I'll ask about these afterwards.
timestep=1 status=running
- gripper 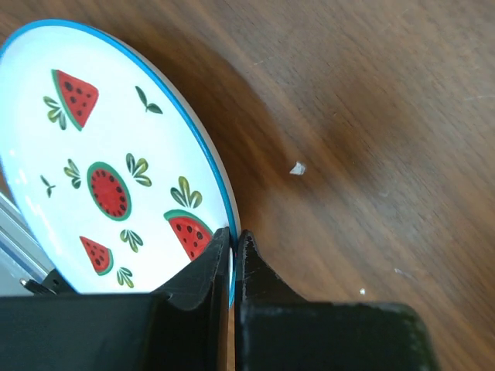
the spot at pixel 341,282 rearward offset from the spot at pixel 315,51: 2 inches
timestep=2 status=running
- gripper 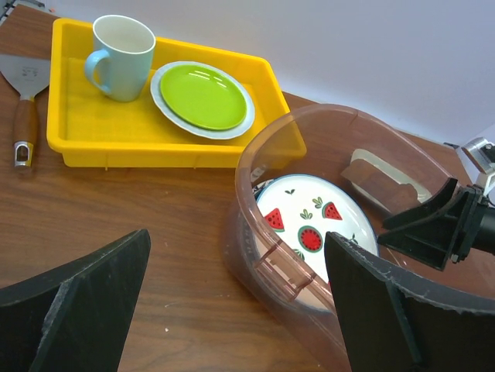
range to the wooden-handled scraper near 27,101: 16 inches
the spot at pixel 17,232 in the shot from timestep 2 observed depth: 13 inches
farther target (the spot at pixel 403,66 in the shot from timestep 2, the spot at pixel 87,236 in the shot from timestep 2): the spot at pixel 403,66 in the shot from timestep 2
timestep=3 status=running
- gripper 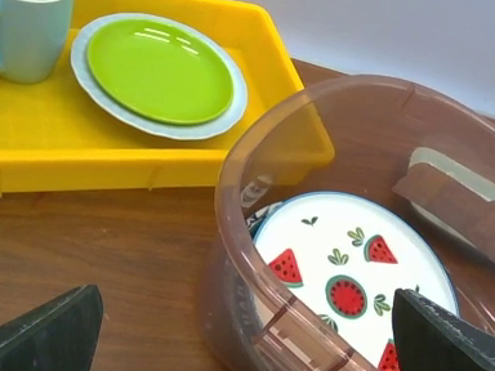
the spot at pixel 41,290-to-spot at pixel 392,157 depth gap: 5 inches
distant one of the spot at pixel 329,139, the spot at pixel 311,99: the spot at pixel 329,139
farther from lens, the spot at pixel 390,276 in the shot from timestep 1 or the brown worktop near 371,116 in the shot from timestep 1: the spot at pixel 390,276 in the shot from timestep 1
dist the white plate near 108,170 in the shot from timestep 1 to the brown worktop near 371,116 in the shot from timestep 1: 6 inches
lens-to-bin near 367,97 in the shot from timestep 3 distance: 18 inches
